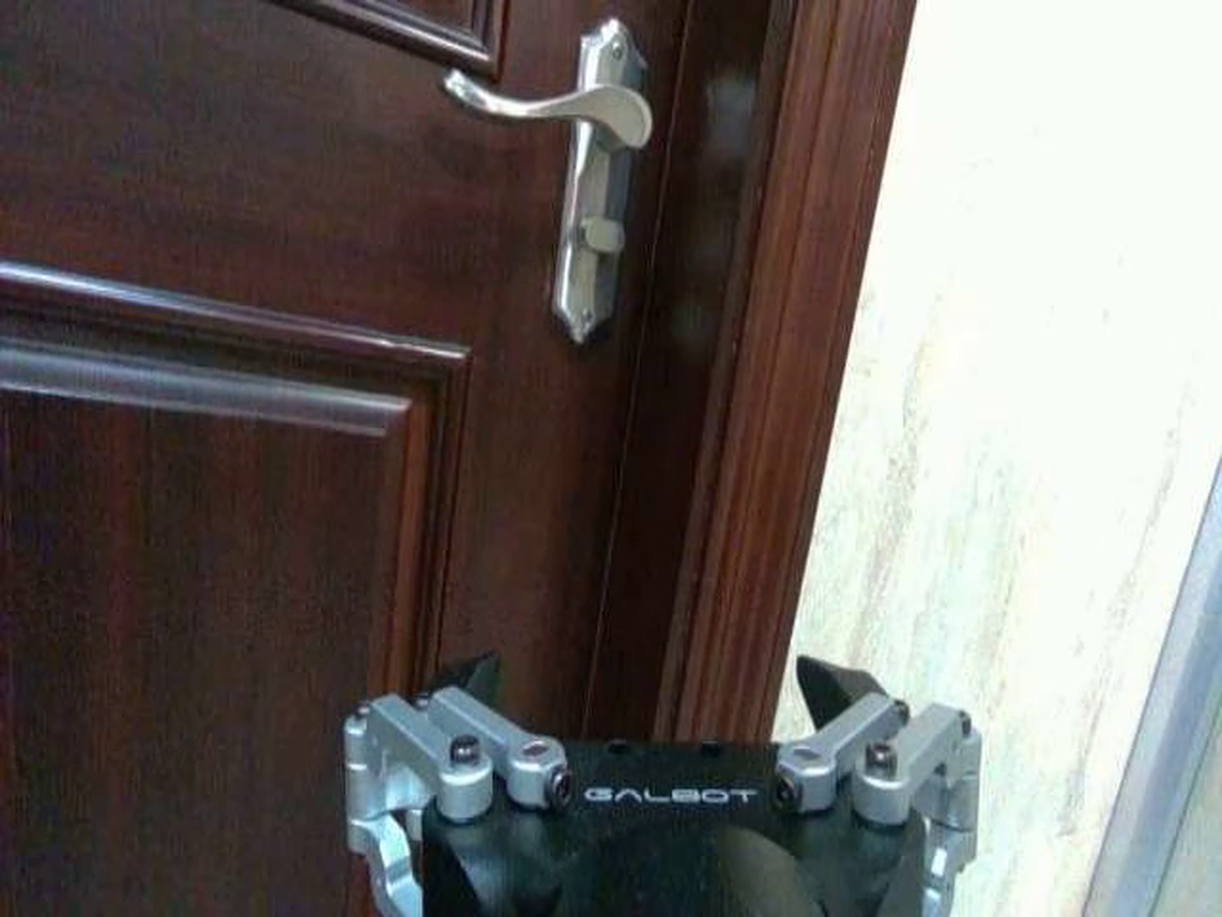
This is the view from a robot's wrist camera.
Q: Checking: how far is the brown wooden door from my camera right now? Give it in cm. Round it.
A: about 37 cm
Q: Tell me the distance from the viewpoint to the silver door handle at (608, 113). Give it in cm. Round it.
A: about 35 cm
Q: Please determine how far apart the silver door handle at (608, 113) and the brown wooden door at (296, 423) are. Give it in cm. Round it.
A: about 23 cm
